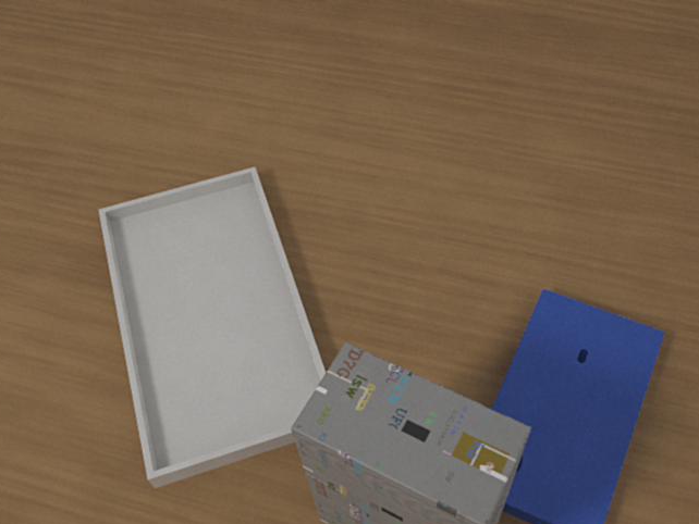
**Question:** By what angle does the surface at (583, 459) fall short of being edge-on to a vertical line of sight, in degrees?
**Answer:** 90 deg.

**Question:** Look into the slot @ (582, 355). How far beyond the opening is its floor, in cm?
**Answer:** 0.7 cm.

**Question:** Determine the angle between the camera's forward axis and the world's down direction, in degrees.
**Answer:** 35 deg.

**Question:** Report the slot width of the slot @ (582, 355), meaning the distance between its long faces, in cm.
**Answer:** 0.5 cm.

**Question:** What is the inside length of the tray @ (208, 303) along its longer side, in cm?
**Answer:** 19.9 cm.

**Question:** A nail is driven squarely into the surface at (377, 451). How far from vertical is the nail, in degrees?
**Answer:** 0 deg.

